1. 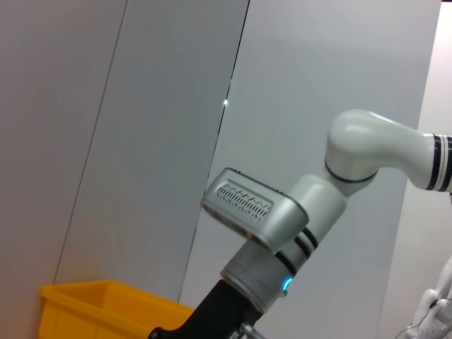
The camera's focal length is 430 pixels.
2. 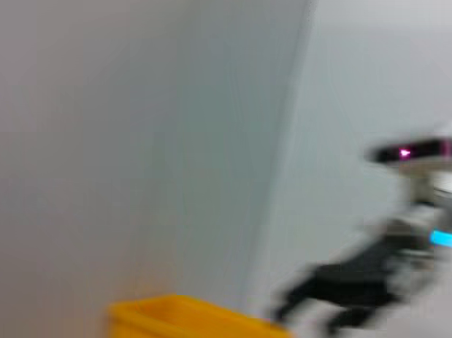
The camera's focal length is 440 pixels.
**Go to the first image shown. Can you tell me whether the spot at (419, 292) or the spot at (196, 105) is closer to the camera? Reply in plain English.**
The closer one is the spot at (196, 105).

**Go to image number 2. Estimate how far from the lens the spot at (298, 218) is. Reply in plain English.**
Approximately 89.9 centimetres.

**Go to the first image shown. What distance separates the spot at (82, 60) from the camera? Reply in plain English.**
The depth is 54.4 centimetres.

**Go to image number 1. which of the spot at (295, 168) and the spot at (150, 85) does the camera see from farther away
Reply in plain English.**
It would be the spot at (295, 168).

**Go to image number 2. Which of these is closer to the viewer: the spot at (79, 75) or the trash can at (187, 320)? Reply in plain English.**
I'd say the spot at (79, 75).

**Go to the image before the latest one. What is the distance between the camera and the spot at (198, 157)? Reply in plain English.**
Roughly 89.8 centimetres.

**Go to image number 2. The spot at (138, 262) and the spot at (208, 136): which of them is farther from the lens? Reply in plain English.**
It would be the spot at (208, 136).

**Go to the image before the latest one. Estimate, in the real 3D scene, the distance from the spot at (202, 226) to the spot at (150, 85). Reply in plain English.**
Close to 37.3 centimetres.

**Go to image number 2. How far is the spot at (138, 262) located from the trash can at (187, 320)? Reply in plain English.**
About 11.6 centimetres apart.

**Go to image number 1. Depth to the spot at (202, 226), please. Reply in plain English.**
I'd say 94.5 centimetres.

